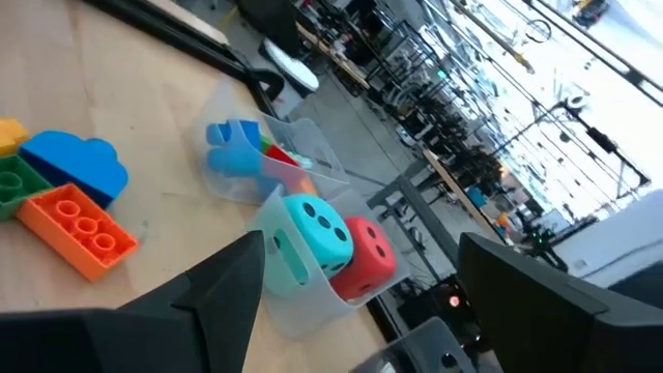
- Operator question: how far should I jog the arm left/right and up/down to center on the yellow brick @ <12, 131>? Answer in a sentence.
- The alignment correction needed for the yellow brick @ <12, 131> in the tool frame is 221 mm left and 14 mm up.
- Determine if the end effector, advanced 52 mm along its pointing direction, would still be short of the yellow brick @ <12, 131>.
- yes
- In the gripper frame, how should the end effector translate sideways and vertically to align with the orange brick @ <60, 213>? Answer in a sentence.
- The in-plane displacement from the gripper axis to the orange brick @ <60, 213> amounts to 188 mm left and 35 mm down.
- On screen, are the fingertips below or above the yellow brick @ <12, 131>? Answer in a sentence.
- In the picture, the fingertips are below the yellow brick @ <12, 131>.
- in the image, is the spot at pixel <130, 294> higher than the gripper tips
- No.
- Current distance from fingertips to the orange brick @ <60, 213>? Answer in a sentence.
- The distance separating the orange brick @ <60, 213> from the fingertips is 215 mm.
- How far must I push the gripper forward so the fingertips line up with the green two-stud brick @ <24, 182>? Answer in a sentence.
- Only counting the approach direction, the green two-stud brick @ <24, 182> is forward of the fingertip plane by 106 mm.
